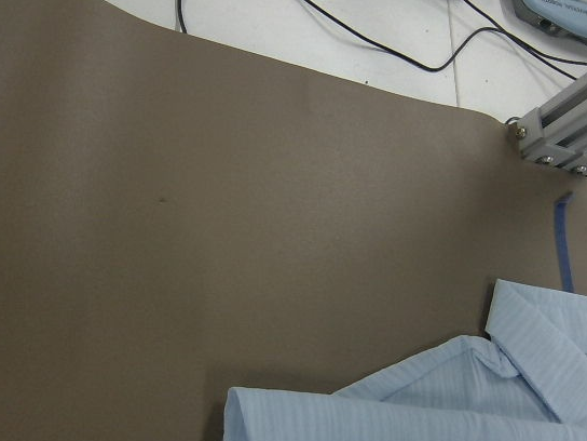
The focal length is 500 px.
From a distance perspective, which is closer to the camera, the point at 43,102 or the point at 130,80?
the point at 43,102

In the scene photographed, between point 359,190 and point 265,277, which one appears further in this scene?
point 359,190

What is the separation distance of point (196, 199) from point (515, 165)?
239mm

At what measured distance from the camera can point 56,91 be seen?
27.5 centimetres

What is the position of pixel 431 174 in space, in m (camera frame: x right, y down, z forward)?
(0.094, -0.031, 0.346)

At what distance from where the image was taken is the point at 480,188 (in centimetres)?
35.6

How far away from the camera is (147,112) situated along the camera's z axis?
28.9cm

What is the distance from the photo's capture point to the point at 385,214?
0.320 metres

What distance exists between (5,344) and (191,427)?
9.2 centimetres

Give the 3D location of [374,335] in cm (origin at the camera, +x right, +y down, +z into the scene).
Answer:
(4.6, 6.5, 28.6)

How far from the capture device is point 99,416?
0.732ft

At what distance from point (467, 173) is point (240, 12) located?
0.275 m

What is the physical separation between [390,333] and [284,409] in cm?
7.8

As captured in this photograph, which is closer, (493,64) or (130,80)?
(130,80)

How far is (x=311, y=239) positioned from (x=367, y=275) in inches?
1.57

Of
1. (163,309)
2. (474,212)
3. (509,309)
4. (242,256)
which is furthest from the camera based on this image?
(474,212)

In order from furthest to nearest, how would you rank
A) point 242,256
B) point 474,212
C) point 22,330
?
point 474,212 → point 242,256 → point 22,330

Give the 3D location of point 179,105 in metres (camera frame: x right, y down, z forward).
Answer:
(-0.068, -0.068, 0.299)

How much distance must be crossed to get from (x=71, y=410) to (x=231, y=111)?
0.609 ft

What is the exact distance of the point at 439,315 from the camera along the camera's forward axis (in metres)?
0.306

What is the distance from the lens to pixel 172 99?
0.979ft

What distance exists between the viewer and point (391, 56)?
1.752 feet

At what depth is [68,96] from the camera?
276 mm
